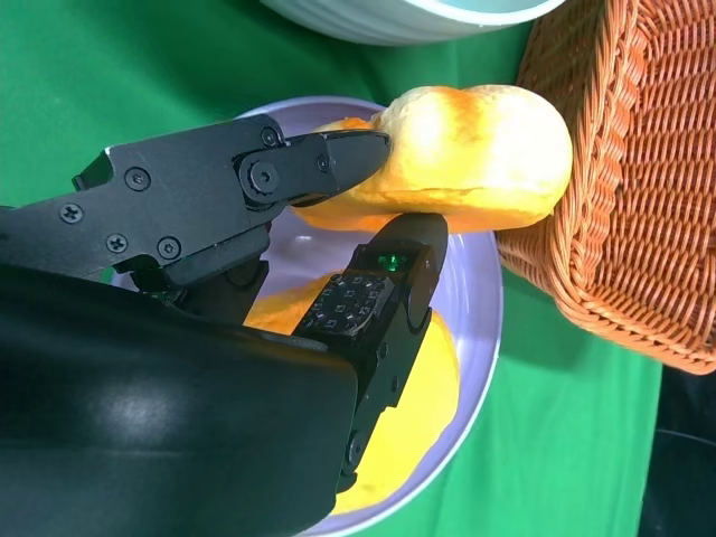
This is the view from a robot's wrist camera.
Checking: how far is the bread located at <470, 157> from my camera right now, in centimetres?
13.4 cm or so.
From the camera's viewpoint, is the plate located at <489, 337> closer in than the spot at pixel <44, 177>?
no
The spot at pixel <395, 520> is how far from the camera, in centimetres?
It's about 24.0 cm away.
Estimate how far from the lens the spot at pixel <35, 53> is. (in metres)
Maybe 0.148 m.
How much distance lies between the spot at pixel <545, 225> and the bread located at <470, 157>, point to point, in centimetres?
About 8.2 cm apart.
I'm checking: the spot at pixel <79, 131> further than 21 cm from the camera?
no
